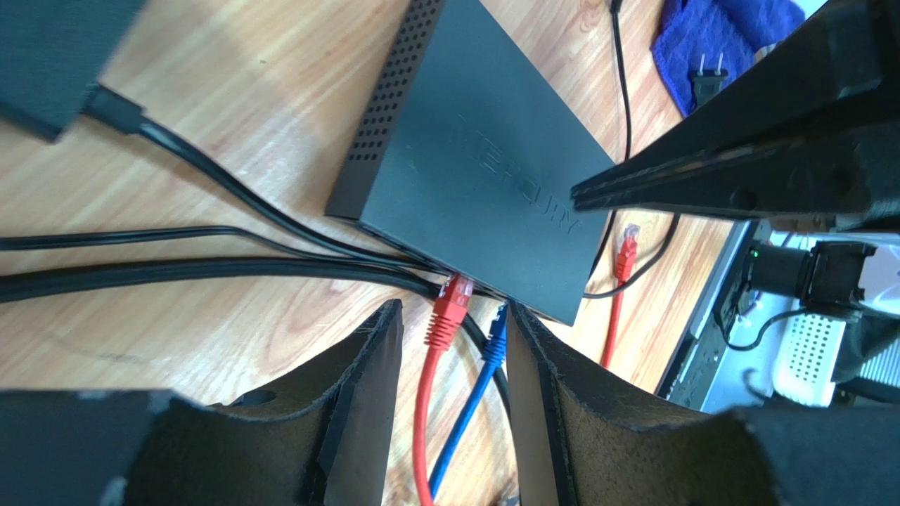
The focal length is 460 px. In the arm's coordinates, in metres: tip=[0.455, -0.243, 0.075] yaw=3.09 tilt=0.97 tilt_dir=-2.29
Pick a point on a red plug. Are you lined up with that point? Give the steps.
Red plug: pixel (449, 308)
Where the gripper would land if lowered vertically: (364, 284)
Gap right in the image ~ 0.032 m
Gap up in the image ~ -0.012 m
Image right, in the arm's axes = (cos(yaw), sin(yaw)) = (cos(3.09), sin(3.09)) = (-0.999, 0.052)
Image up, in the arm's axes = (-sin(yaw), cos(yaw)) = (-0.052, -0.999)
Move = gap right * image right + gap up * image up = 0.032 * (-0.999, 0.052) + (-0.012) * (-0.052, -0.999) = (-0.031, 0.014) m
New position = tip + move = (0.455, -0.243) + (-0.031, 0.014) = (0.424, -0.229) m
Length of the move = sqrt((-0.031)**2 + 0.014**2) = 0.034 m
Lined up (within 0.02 m)? 0.034 >= 0.02, so no
